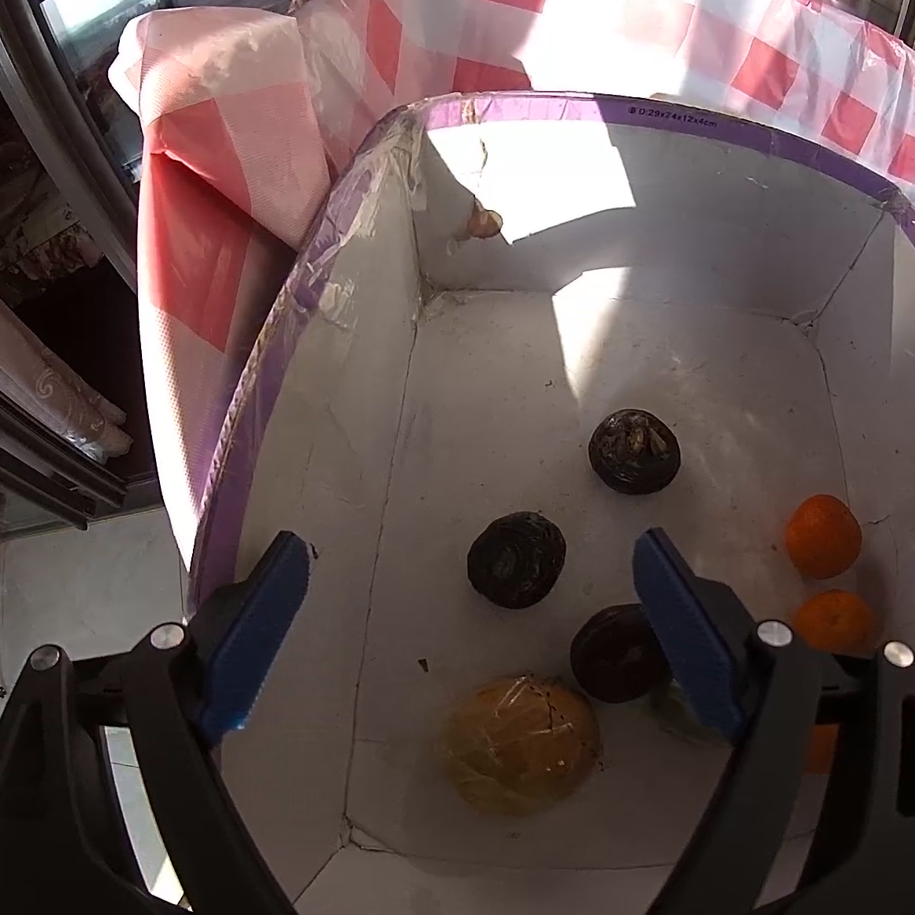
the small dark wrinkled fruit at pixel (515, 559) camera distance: 18.3 centimetres
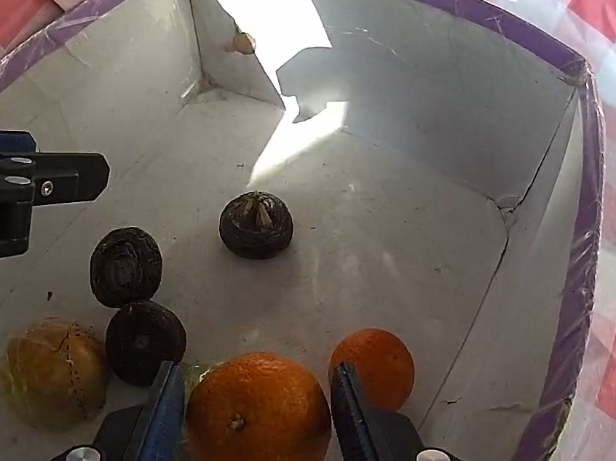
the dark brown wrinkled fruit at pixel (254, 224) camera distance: 23.1 centimetres
